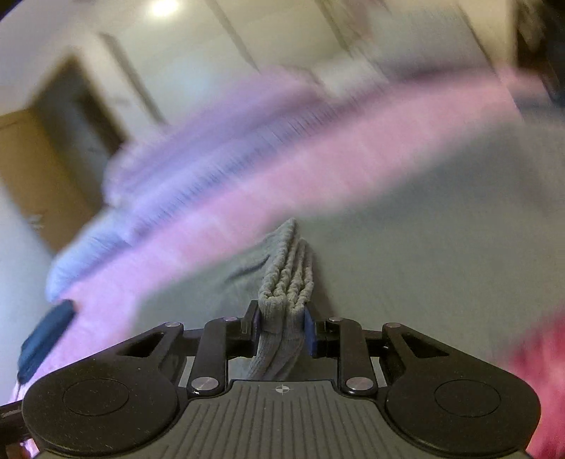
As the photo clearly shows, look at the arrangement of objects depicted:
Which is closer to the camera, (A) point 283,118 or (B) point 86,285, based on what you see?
(A) point 283,118

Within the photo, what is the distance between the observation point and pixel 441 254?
0.189 metres

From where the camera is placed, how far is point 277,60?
5.715ft

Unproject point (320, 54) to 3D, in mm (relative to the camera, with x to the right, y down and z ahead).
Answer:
(351, -1520, 1751)

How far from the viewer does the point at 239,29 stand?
5.111ft

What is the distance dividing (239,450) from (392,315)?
0.167 metres

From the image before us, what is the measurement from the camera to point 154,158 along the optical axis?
0.691 m

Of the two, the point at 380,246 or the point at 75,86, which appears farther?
the point at 75,86

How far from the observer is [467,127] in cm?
36.8

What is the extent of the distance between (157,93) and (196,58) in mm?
420

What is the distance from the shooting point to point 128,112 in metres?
1.757

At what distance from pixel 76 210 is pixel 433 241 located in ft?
9.103

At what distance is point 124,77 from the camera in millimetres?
1595

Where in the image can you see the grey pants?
(286, 268)

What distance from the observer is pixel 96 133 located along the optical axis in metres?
2.080

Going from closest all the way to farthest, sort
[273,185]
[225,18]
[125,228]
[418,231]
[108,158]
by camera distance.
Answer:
[418,231] → [273,185] → [125,228] → [225,18] → [108,158]

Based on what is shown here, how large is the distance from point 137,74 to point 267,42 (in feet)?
3.534

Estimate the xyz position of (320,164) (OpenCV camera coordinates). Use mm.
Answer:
(91, -164, 544)
